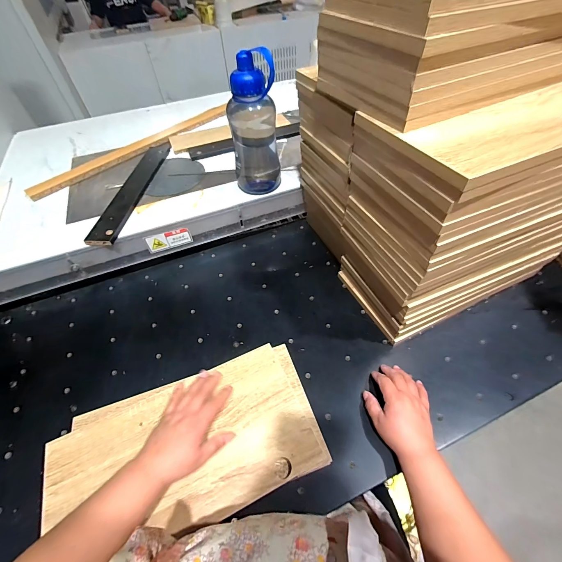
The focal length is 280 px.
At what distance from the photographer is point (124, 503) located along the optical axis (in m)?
0.323

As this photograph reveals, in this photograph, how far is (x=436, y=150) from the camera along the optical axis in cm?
31.8

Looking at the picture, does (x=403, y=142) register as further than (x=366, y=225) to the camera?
No

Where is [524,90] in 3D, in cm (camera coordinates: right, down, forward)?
(34.0, -26.6, 39.8)

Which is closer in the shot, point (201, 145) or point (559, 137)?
point (559, 137)

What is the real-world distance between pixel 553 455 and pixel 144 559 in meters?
1.599

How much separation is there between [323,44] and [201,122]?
66.8 cm

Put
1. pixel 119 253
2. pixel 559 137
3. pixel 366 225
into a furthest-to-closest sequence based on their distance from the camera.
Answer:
pixel 119 253 > pixel 366 225 > pixel 559 137

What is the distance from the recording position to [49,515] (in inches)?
14.54

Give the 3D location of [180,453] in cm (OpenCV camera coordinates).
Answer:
(-12.9, 22.1, 36.5)

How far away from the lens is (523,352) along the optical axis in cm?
52.5

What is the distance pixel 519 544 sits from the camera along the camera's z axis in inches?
40.08

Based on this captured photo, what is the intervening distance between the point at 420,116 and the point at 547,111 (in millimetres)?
186

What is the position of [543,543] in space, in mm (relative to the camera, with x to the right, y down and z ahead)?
(906, 905, 981)

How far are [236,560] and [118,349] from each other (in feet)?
1.489

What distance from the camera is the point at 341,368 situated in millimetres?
527

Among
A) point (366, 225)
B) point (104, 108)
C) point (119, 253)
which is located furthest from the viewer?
point (104, 108)

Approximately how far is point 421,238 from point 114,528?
0.495 metres

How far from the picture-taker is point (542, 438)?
118.6 cm

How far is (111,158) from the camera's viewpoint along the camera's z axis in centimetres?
82.9

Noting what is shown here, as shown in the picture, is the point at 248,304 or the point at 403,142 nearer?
the point at 403,142

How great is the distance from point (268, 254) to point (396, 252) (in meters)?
0.350

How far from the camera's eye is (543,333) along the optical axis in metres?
0.544
